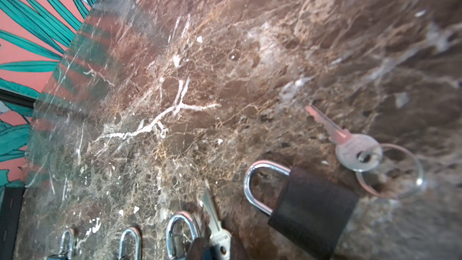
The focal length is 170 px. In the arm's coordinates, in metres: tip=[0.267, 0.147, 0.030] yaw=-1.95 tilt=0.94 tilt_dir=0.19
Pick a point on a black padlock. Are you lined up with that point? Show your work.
Black padlock: pixel (311, 214)
Spot straight below the gripper: (229, 240)
Error right in the picture ~ 0.049 m
Error up in the picture ~ 0.016 m
Picture right, in the arm's axes = (cos(yaw), sin(yaw)) = (cos(-1.95), sin(-1.95)) = (-0.370, -0.929)
Picture up, in the arm's axes = (-sin(yaw), cos(yaw)) = (0.929, -0.370)
Move = error right * picture right + error up * picture up = 0.049 * (-0.370, -0.929) + 0.016 * (0.929, -0.370) = (-0.003, -0.051) m
New position = tip + move = (0.267, 0.147) + (-0.003, -0.051) = (0.264, 0.096) m
Distance to move = sqrt((-0.003)**2 + (-0.051)**2) = 0.051 m
Lined up (within 0.02 m)? 0.051 >= 0.02, so no
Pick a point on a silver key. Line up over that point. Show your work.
Silver key: pixel (216, 228)
Spot straight below the gripper: (229, 240)
Error right in the picture ~ -0.009 m
Error up in the picture ~ 0.006 m
Picture right, in the arm's axes = (cos(yaw), sin(yaw)) = (cos(-1.95), sin(-1.95)) = (-0.370, -0.929)
Picture up, in the arm's axes = (-sin(yaw), cos(yaw)) = (0.929, -0.370)
Move = error right * picture right + error up * picture up = -0.009 * (-0.370, -0.929) + 0.006 * (0.929, -0.370) = (0.009, 0.006) m
New position = tip + move = (0.267, 0.147) + (0.009, 0.006) = (0.276, 0.153) m
Distance to move = sqrt(0.009**2 + 0.006**2) = 0.011 m
Lined up before moving (within 0.02 m)? 0.011 < 0.02, so yes
